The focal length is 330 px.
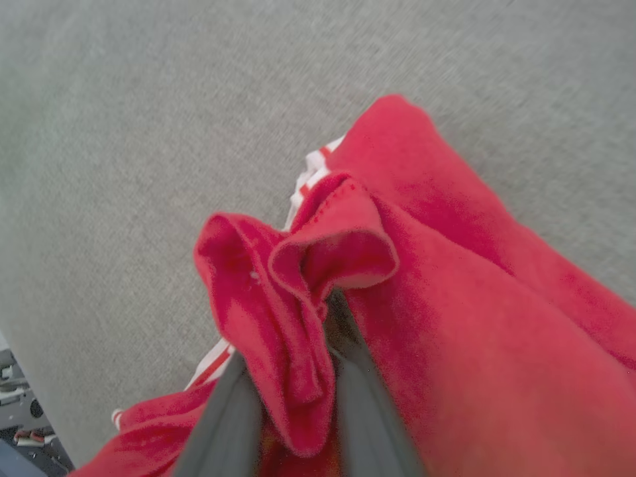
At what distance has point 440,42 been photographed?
0.447 ft

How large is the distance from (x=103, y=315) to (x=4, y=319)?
84 millimetres

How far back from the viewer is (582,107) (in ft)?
0.396

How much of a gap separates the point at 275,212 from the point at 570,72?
0.123 metres

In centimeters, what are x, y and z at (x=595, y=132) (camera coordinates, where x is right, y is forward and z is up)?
(9.7, 11.8, 3.7)

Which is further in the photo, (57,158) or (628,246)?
(57,158)

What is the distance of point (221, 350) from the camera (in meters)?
0.130

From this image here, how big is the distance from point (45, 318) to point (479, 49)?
9.82 inches

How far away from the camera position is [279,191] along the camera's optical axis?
136mm

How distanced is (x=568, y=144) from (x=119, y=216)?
19.2 centimetres

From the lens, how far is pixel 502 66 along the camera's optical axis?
0.424 feet

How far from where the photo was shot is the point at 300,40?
0.150 meters

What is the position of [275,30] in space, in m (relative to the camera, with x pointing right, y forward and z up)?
(-0.020, 0.155, 0.100)

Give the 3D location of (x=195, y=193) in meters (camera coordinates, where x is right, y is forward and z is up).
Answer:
(-0.056, 0.146, 0.021)

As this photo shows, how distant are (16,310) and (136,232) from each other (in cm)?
10.3

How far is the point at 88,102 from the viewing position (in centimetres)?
17.5

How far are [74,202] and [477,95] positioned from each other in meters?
0.202

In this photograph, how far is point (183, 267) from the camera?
14.2 cm

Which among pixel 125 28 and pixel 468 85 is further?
pixel 125 28

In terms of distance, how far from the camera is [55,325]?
0.165 meters
